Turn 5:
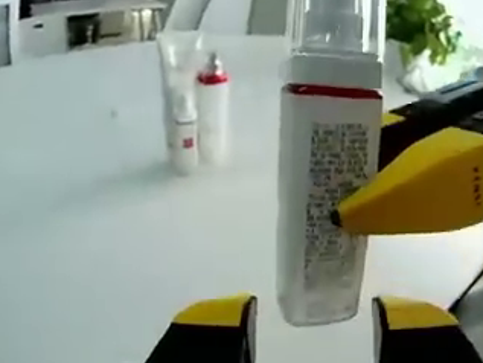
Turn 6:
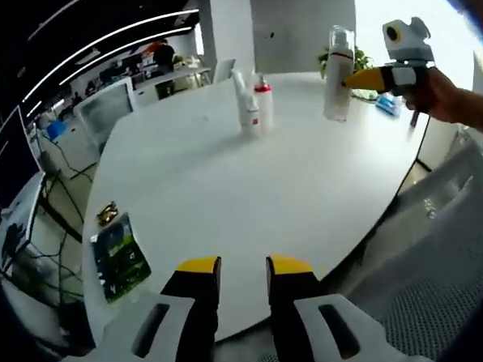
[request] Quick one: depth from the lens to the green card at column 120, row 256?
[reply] about 0.224m
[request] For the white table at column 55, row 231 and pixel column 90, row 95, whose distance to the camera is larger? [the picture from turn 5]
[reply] pixel column 90, row 95
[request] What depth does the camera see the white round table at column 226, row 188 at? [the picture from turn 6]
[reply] about 0.323m
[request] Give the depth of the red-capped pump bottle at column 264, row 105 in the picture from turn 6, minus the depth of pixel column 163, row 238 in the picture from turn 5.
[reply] 0.058m
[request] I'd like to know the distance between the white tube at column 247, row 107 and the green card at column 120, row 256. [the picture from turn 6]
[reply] about 0.410m
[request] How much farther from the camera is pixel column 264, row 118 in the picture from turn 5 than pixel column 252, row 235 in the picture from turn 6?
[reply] 0.360m
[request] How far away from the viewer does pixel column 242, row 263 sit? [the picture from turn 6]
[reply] about 0.217m
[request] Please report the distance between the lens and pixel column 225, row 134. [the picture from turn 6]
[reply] about 0.473m
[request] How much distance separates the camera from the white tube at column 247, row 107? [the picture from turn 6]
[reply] about 0.378m
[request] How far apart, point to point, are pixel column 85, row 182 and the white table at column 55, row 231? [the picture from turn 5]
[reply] about 0.095m
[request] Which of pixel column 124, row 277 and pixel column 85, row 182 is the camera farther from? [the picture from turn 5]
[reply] pixel column 85, row 182
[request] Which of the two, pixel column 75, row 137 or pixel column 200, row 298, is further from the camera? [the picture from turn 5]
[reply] pixel column 75, row 137
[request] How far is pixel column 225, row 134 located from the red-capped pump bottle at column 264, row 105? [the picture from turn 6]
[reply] about 0.138m
